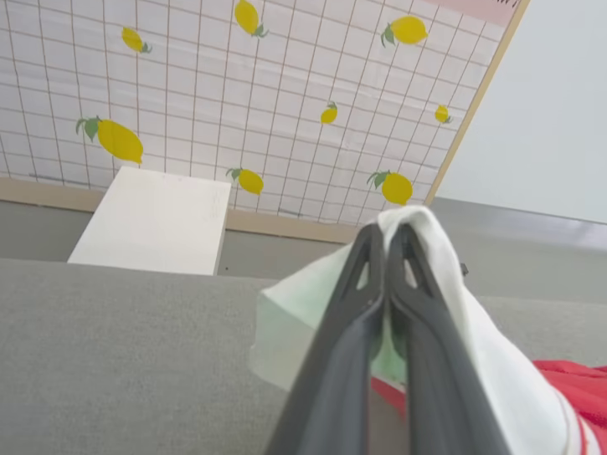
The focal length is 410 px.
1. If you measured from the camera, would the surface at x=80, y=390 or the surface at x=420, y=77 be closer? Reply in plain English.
That would be the surface at x=80, y=390.
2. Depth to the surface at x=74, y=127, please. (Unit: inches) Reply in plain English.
Estimated at 33.4in.
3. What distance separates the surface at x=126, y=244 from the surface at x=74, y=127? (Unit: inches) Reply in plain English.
Approximately 10.7in.
